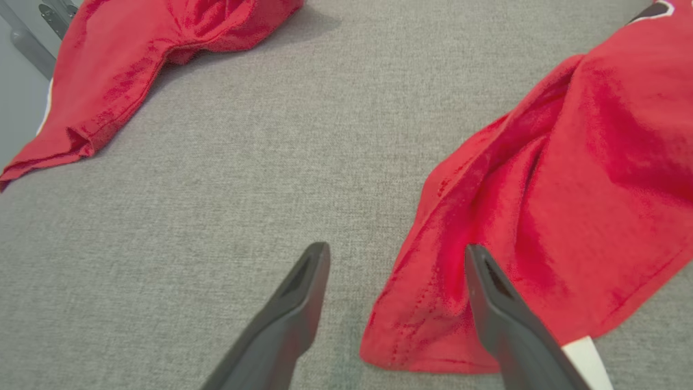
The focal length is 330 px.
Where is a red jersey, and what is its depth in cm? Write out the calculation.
Position in the image: (633, 157)
Edge pixels: (537, 85), (658, 289)
Apparent size = sqrt((658 - 537)^2 + (289 - 85)^2) = 237 px
Actual size ≈ 9.8 cm
Distance = focal length * actual size / apparent size = 330 * 9.8 / 237 = 13.6 cm
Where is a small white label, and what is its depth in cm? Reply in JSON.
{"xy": [595, 371], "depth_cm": 11.5}
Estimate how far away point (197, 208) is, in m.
0.172
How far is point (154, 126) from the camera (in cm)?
21.0
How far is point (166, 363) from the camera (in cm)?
13.6
